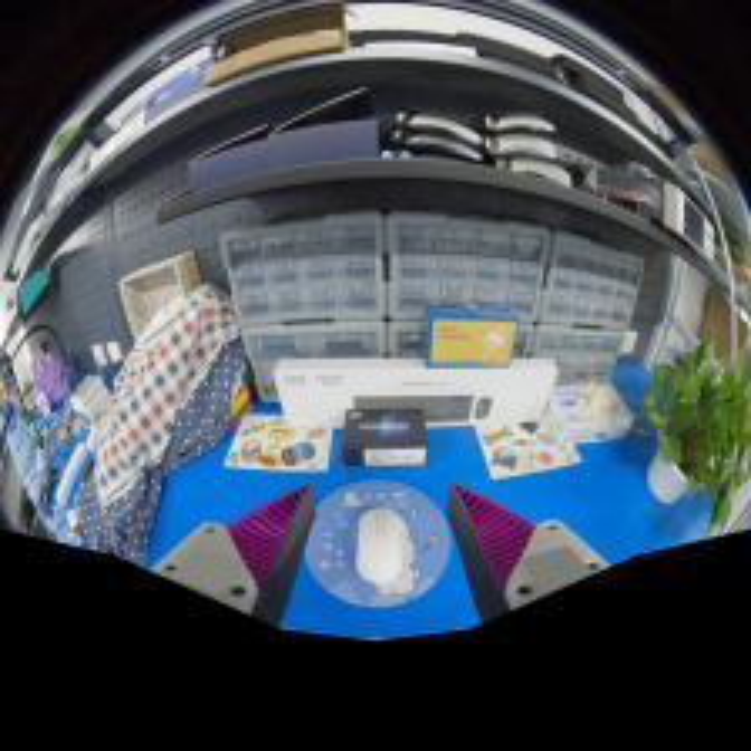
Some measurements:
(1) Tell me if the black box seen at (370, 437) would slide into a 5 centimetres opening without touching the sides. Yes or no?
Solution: no
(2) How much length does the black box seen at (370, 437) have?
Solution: Approximately 13.5 centimetres.
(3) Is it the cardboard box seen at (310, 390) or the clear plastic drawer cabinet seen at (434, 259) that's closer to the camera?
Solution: It looks like the clear plastic drawer cabinet is nearer.
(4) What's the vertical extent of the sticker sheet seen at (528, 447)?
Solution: I'd say 3.8 centimetres.
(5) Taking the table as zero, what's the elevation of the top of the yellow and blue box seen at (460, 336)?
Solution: It reaches 23.4 centimetres.
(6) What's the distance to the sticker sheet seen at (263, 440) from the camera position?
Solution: Estimated at 54.7 centimetres.
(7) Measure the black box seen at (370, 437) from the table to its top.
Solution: It's 5.5 centimetres tall.
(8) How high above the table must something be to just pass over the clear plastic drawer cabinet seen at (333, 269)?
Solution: Its top is 37.2 centimetres up.
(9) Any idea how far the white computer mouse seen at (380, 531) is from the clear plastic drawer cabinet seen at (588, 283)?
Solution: roughly 57.2 centimetres
